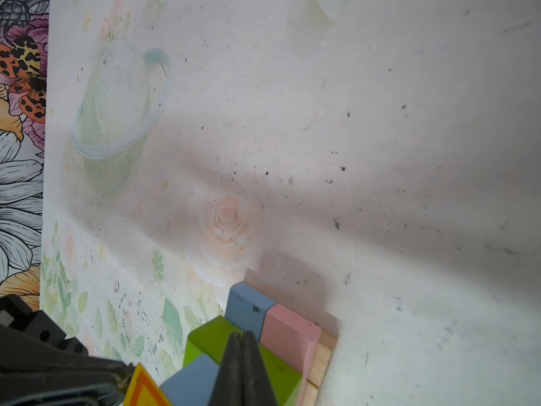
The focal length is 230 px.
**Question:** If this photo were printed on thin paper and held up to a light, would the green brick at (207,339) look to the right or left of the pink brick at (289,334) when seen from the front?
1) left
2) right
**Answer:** 1)

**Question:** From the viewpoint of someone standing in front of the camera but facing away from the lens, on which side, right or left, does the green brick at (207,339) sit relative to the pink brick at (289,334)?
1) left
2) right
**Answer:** 1)

